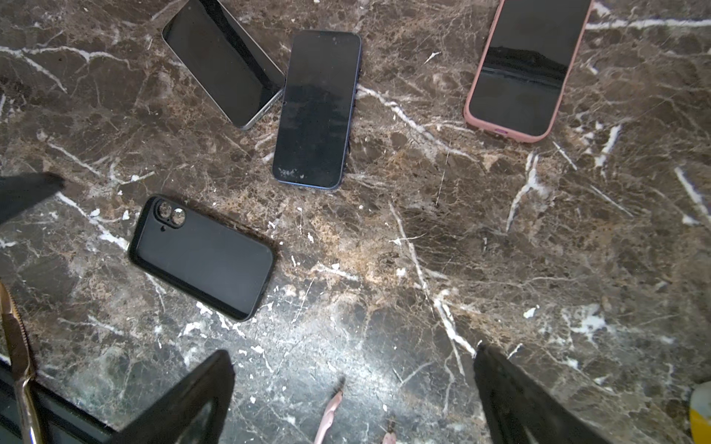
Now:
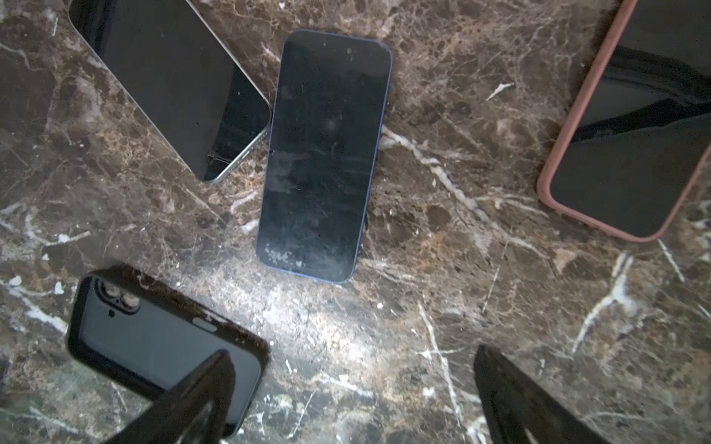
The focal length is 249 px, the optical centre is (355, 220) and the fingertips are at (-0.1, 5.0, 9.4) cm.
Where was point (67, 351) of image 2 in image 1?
[126, 263]
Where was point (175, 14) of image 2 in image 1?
[227, 28]
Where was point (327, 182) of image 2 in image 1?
[321, 119]
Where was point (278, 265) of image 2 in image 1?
[287, 179]
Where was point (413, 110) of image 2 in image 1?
[377, 73]
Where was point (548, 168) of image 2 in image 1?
[467, 98]
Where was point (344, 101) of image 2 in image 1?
[331, 68]
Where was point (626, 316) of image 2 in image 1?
[541, 198]
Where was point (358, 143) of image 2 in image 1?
[341, 91]
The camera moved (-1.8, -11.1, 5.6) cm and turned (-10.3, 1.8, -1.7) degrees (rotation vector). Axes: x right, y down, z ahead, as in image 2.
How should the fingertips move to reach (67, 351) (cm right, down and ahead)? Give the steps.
Match in image 1: (126, 263)
Lens distortion: small
Without the rotation = (126, 263) rotated by (10.3, -1.8, 1.7) degrees = (114, 211)
Disparity in y = 211 - 351 = -140 px
Pixels from centre = 211 - 220 = -9 px
Depth = (focal length * move down - pixels from centre * move ahead) / disparity = (249 * (-11.1) - (-9) * 5.6) / (-140) = (-2763.9 - (-50.4)) / (-140) = -2713.5 / (-140) = 19.4 cm
Right of the camera ≈ -22.5 cm
Down from the camera ≈ 9.6 cm
From the fingertips = (right, down, depth) - fingertips = (-22.5, 9.6, 19.4) - (-0.1, 5.0, 9.4) = (-22.4, 4.6, 10.0) cm
If I closed now, would that point be between the fingertips? no
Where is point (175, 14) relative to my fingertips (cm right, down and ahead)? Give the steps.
Match in image 1: (227, 28)
Lens distortion: small, but non-square pixels can throw off triangulation
Estimated depth ≈ 16.2 cm
Right of the camera ≈ -11.8 cm
Down from the camera ≈ -12.6 cm
From the fingertips = (right, down, depth) - fingertips = (-11.8, -12.6, 16.2) - (-0.1, 5.0, 9.4) = (-11.7, -17.6, 6.8) cm
If I closed now, would that point be between the fingertips? no
